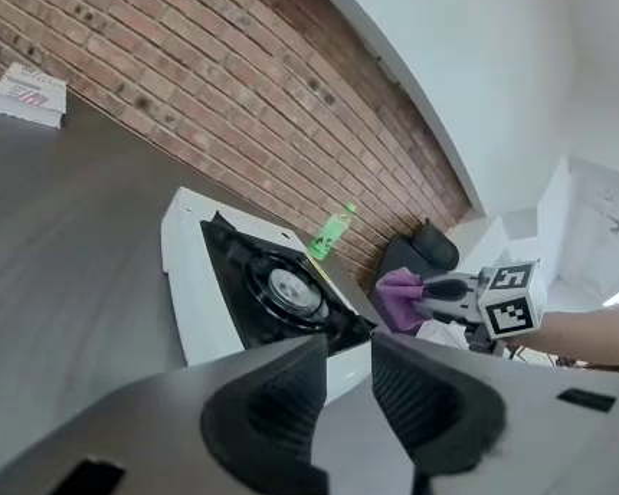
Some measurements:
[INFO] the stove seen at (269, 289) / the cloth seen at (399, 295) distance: 206 millimeters.
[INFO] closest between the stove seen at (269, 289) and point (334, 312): The stove seen at (269, 289).
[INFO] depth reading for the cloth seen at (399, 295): 330 millimeters.
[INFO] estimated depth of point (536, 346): 202 millimeters.
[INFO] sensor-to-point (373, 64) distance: 592 millimeters.
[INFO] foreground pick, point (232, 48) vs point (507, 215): Point (232, 48).
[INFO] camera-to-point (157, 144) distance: 570 millimeters.
